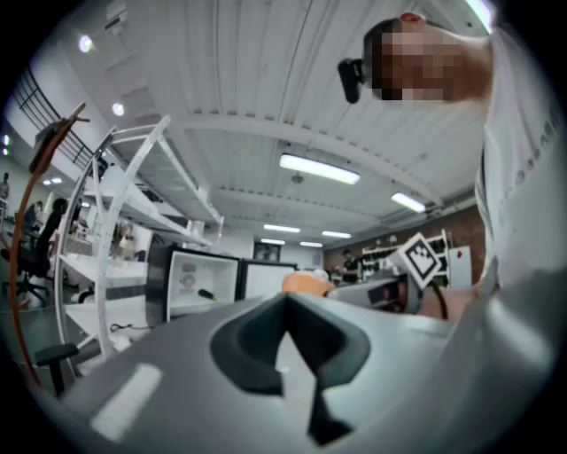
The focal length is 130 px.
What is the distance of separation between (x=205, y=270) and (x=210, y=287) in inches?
4.66

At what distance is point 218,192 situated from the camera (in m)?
3.039

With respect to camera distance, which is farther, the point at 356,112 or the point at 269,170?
the point at 269,170

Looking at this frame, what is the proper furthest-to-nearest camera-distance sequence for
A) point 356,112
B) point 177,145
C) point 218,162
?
point 218,162, point 177,145, point 356,112

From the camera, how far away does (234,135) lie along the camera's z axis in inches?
63.40

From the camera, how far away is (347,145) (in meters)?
1.592

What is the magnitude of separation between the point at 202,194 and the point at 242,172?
922 millimetres

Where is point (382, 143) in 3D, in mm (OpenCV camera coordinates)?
(1389, -1189, 1461)

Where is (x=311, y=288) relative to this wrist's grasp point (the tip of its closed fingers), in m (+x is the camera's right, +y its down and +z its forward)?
(0.029, 0.031, 0.060)

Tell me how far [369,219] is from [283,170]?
3112 mm

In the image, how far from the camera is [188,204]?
147.9 cm

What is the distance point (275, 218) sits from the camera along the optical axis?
14.543 feet

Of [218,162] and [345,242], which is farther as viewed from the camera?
[345,242]

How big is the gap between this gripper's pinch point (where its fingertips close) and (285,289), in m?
0.084

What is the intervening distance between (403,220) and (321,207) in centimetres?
268.5

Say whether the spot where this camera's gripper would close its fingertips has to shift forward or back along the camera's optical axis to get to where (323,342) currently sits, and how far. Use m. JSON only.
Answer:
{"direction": "back", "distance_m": 0.051}

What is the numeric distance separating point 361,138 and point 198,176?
2666mm

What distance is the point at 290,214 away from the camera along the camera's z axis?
159.48 inches

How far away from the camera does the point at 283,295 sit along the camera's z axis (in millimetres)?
106

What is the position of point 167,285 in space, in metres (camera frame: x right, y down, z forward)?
(-0.449, 0.225, 0.395)

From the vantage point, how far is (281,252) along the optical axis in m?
4.824

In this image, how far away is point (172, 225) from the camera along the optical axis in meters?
0.860

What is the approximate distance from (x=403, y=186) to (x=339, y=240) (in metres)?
3.296

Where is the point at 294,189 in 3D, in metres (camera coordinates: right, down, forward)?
(0.226, -0.831, 2.884)

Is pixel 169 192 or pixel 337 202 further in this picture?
pixel 337 202

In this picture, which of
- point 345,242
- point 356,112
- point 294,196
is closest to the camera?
point 356,112

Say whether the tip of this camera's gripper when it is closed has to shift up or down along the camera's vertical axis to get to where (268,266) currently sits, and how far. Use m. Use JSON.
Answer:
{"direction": "down", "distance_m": 0.198}
